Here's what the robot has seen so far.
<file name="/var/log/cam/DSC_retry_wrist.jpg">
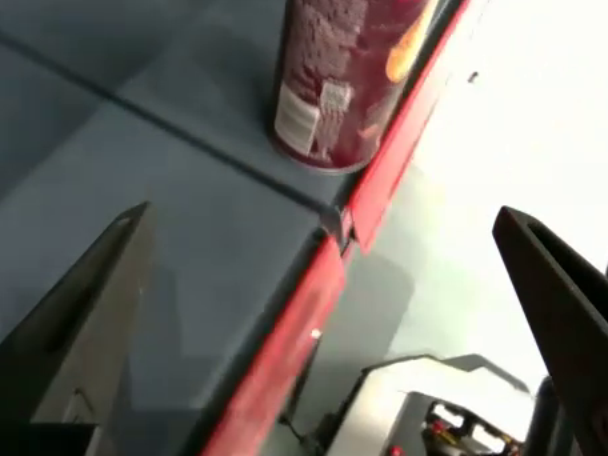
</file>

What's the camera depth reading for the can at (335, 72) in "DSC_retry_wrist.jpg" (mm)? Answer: Roughly 186 mm
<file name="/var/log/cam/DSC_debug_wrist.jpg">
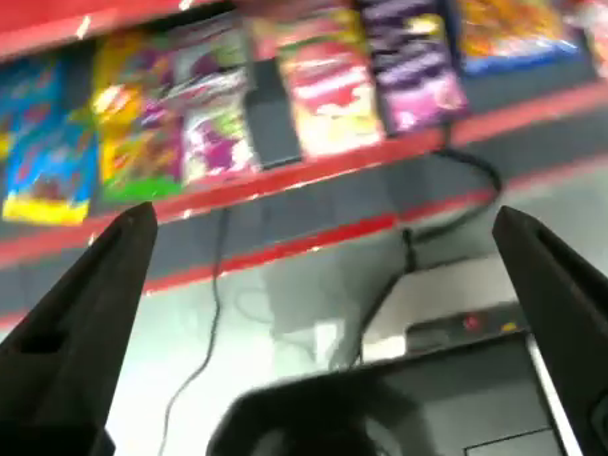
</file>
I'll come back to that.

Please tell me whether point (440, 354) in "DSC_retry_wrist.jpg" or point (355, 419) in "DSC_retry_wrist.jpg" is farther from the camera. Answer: Point (440, 354) in "DSC_retry_wrist.jpg"
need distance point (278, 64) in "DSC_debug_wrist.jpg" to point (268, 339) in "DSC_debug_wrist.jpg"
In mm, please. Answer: Roughly 657 mm
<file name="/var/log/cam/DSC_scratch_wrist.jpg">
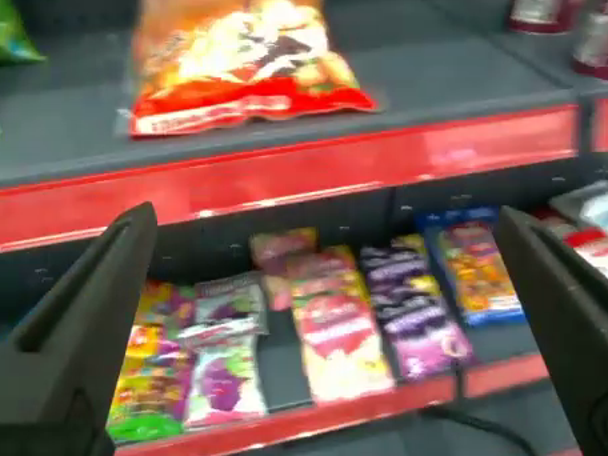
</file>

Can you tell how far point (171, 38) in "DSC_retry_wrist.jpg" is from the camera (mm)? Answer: Roughly 281 mm
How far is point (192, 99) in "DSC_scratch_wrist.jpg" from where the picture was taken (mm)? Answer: Roughly 307 mm
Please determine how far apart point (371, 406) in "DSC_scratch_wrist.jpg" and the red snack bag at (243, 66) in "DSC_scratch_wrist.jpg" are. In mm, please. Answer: Roughly 480 mm
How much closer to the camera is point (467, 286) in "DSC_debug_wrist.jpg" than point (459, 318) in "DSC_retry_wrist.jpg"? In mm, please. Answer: 363 mm
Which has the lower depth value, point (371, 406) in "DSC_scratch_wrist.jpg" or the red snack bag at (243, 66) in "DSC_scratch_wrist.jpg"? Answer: The red snack bag at (243, 66) in "DSC_scratch_wrist.jpg"
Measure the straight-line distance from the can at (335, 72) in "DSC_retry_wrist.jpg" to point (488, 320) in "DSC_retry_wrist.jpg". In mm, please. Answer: Roughly 1242 mm
